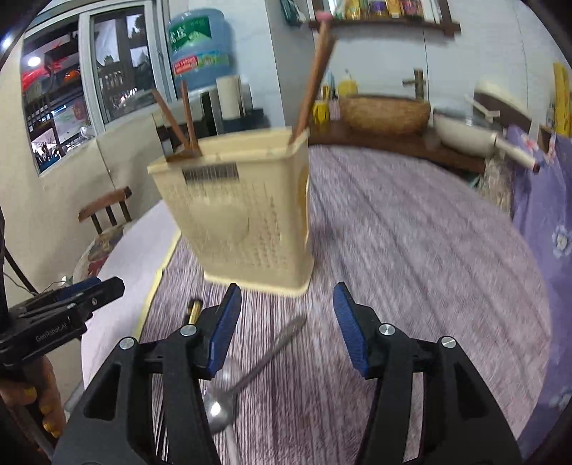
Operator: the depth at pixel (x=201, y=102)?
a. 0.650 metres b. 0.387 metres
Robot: a
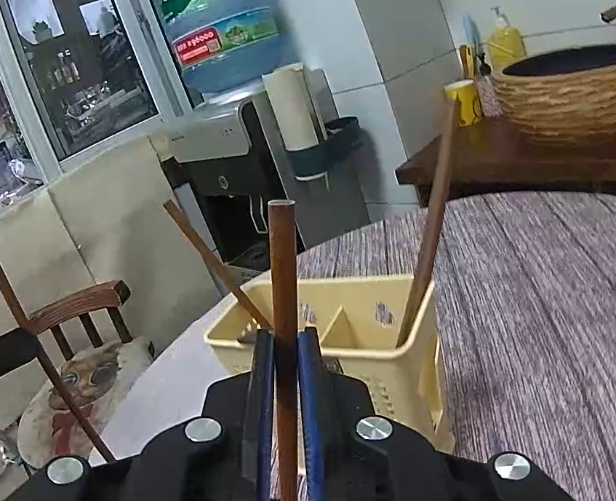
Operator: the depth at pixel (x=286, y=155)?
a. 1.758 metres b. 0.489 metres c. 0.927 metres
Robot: c
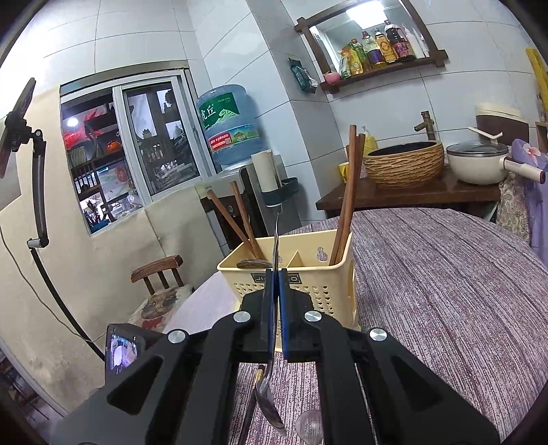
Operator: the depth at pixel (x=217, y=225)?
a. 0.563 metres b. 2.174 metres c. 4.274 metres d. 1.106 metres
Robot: d
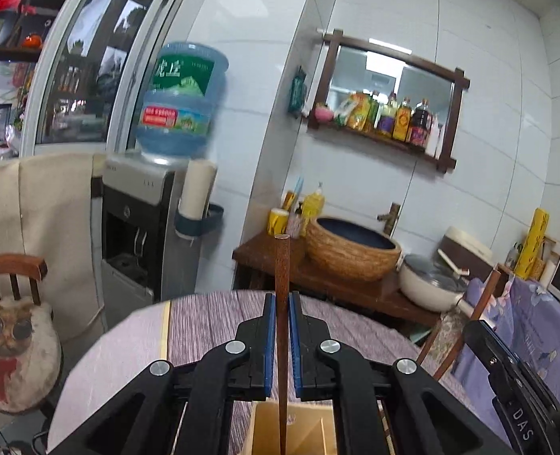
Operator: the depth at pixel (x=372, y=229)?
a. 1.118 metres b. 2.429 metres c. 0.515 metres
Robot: a
